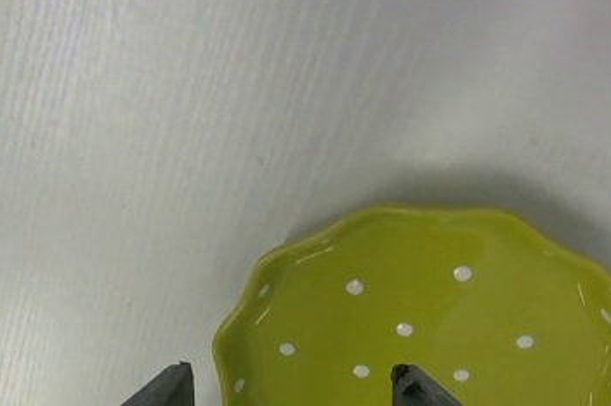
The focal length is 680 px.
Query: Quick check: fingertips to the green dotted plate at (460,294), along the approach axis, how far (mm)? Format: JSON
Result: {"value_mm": 108}
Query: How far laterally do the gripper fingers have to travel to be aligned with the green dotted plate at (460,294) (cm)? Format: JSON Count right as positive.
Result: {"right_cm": 7.3}
